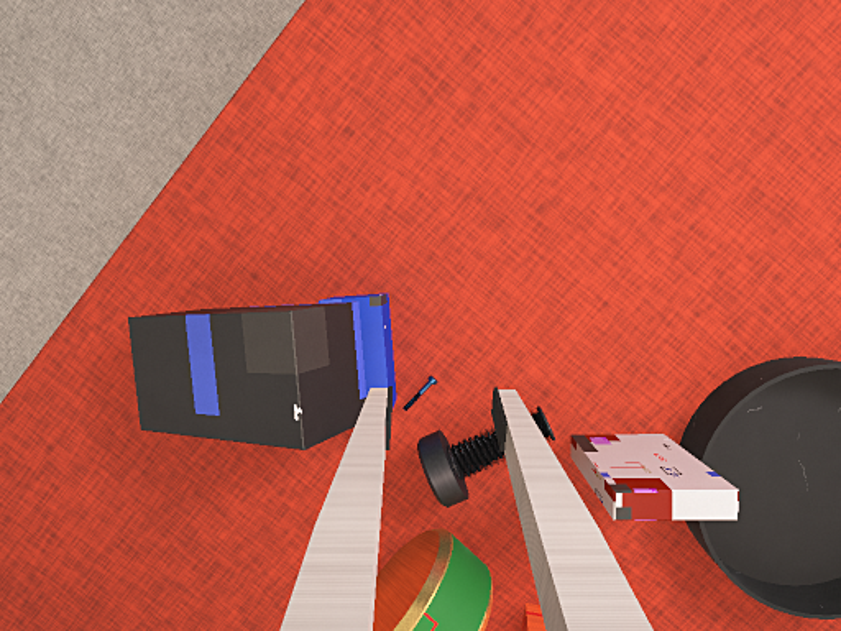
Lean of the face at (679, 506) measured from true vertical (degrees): 90
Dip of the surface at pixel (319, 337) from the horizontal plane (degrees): 63
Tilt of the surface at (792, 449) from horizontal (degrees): 0
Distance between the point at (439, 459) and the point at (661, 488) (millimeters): 101
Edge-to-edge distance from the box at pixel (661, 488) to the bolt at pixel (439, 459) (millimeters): 13
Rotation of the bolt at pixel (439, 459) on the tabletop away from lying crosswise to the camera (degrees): 25
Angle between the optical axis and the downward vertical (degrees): 5
